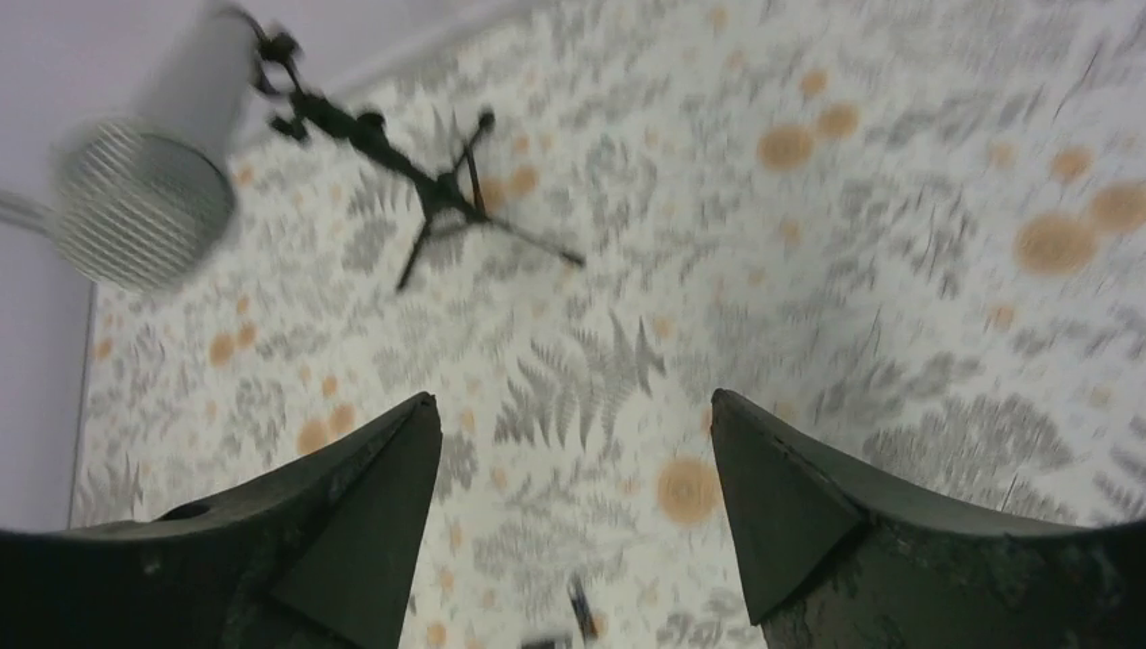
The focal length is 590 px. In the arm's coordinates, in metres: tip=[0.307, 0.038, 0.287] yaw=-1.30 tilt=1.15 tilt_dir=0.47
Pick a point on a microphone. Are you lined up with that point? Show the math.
Microphone: pixel (141, 215)
Going straight down, the gripper lands at: (749, 444)
Gap right in the picture ~ -0.115 m
Gap up in the picture ~ 0.054 m
Picture right, in the arm's axes = (cos(yaw), sin(yaw)) = (cos(-1.30), sin(-1.30)) = (0.267, -0.964)
Picture up, in the arm's axes = (-sin(yaw), cos(yaw)) = (0.964, 0.267)
Move = gap right * picture right + gap up * picture up = -0.115 * (0.267, -0.964) + 0.054 * (0.964, 0.267) = (0.021, 0.125) m
Goal = tip + move = (0.307, 0.038) + (0.021, 0.125) = (0.328, 0.163) m
Distance to move = sqrt(0.021**2 + 0.125**2) = 0.127 m
Lined up (within 0.02 m)? 0.127 >= 0.02, so no
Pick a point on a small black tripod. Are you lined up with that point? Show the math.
Small black tripod: pixel (360, 131)
Going straight down, the gripper lands at: (749, 444)
Gap right in the picture ~ -0.209 m
Gap up in the picture ~ 0.200 m
Picture right, in the arm's axes = (cos(yaw), sin(yaw)) = (cos(-1.30), sin(-1.30)) = (0.267, -0.964)
Picture up, in the arm's axes = (-sin(yaw), cos(yaw)) = (0.964, 0.267)
Move = gap right * picture right + gap up * picture up = -0.209 * (0.267, -0.964) + 0.200 * (0.964, 0.267) = (0.137, 0.255) m
Goal = tip + move = (0.307, 0.038) + (0.137, 0.255) = (0.444, 0.293) m
Distance to move = sqrt(0.137**2 + 0.255**2) = 0.289 m
Lined up (within 0.02 m)? 0.289 >= 0.02, so no
